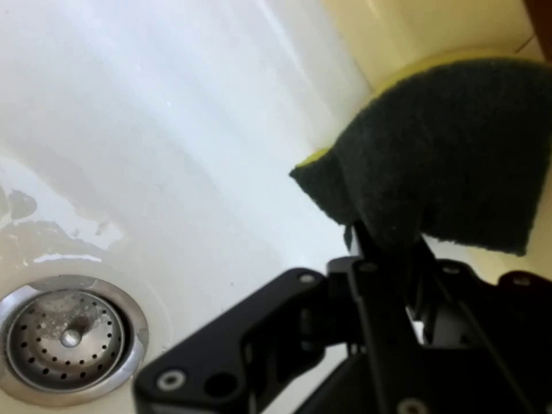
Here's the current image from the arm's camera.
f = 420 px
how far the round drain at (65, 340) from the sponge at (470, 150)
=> 13.1 inches
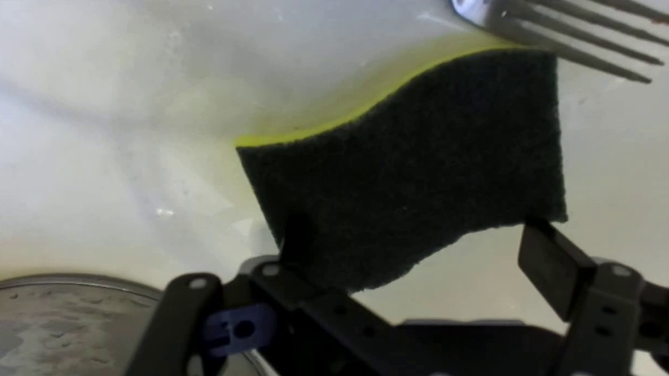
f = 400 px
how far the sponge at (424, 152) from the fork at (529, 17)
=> 2.5 inches
